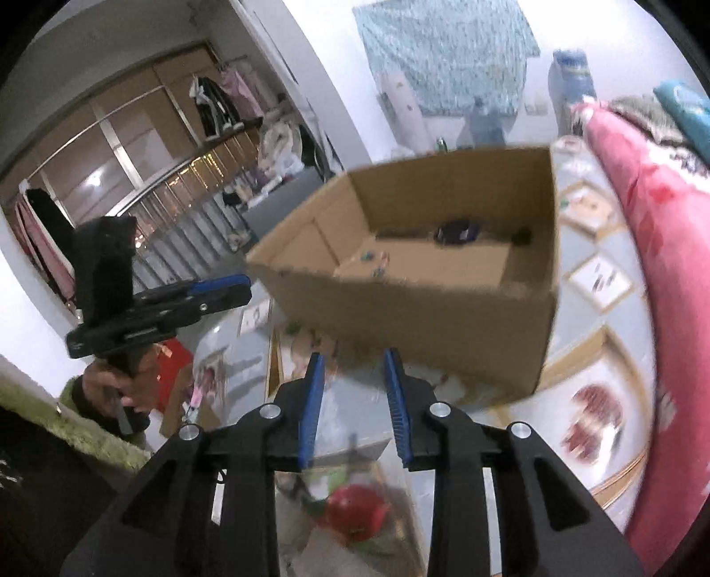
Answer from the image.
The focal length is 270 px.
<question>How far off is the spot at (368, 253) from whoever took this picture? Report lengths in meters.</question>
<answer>Around 0.391 meters.</answer>
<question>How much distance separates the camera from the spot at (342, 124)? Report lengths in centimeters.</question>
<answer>It's roughly 166.3 centimeters from the lens.</answer>
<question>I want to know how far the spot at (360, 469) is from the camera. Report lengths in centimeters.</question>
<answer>18.0 centimeters from the camera.</answer>
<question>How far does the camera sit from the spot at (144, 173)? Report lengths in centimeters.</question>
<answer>The camera is 181.5 centimeters from the spot at (144, 173).</answer>
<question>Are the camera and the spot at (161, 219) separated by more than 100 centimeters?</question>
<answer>Yes.</answer>
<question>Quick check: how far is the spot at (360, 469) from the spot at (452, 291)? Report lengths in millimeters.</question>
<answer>It comes to 153 millimeters.</answer>
